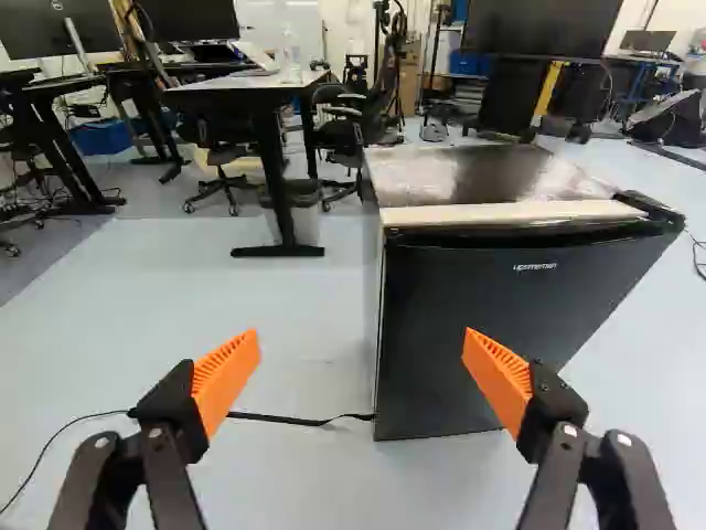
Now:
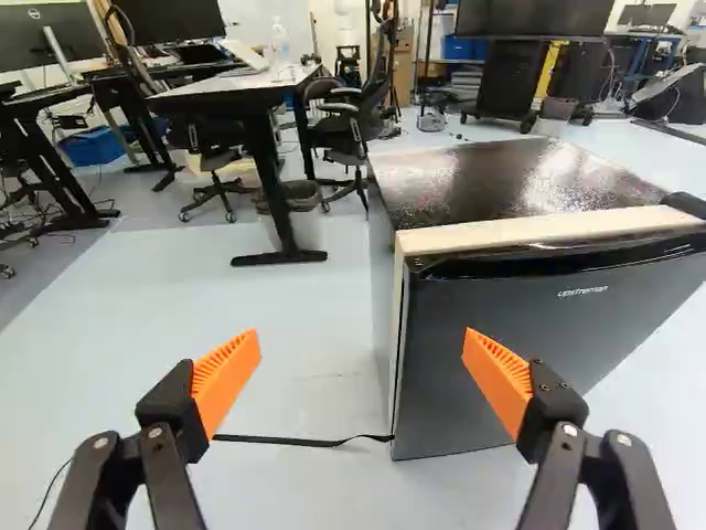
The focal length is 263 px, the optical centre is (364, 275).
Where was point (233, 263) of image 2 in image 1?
[233, 254]
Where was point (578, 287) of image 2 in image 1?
[532, 262]
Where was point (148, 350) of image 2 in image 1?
[146, 330]
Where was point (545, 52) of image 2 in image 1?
[546, 71]
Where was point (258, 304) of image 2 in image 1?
[255, 293]
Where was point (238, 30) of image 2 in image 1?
[252, 33]
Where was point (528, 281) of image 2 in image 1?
[490, 253]
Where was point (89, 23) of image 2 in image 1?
[109, 18]
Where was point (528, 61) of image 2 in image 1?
[529, 79]
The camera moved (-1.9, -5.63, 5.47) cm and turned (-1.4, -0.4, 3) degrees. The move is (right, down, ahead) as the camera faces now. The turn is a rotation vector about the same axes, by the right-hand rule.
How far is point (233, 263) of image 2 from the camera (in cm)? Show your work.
In image 1: (233, 254)
Lens distortion: small
Without the rotation = (233, 254) rotated by (1.4, 0.4, -3) degrees = (234, 254)
Disparity in y = 254 - 263 = -9 px, too small to triangulate
Estimated depth: about 156.4 cm
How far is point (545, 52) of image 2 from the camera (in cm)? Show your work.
In image 1: (546, 71)
Lens distortion: too large to triangulate
Estimated depth: about 294.6 cm
